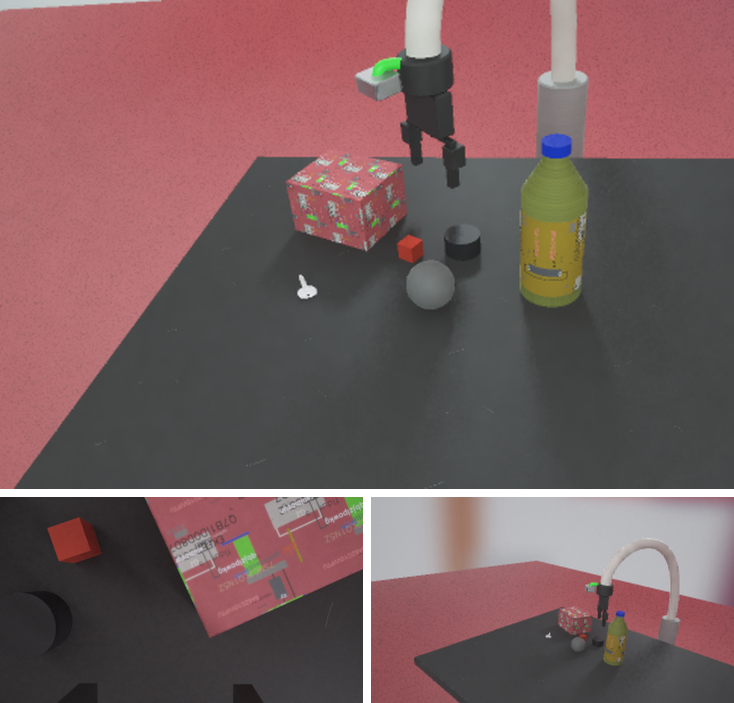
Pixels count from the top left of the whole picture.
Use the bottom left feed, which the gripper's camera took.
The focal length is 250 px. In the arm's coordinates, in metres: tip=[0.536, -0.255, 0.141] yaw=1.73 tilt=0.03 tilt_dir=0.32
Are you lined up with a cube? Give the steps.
Cube: pixel (74, 541)
Going straight down, the gripper lands at: (171, 660)
Offset right in the picture ≈ -0.063 m
Offset up in the picture ≈ 0.089 m
Picture right, in the arm's axes = (cos(yaw), sin(yaw)) = (cos(1.73), sin(1.73)) = (-0.159, 0.987)
Picture up, in the arm's axes = (-sin(yaw), cos(yaw)) = (-0.987, -0.159)
Move = offset right × picture right + offset up × picture up = -0.063 × (-0.159, 0.987) + 0.089 × (-0.987, -0.159) = (-0.078, -0.076) m
Target = tip + move = (0.536, -0.255) + (-0.078, -0.076) = (0.458, -0.331) m
Distance to move = √((-0.078)² + (-0.076)²) = 0.109 m
Lined up (within 0.02 m)? 0.109 ≥ 0.02, so no
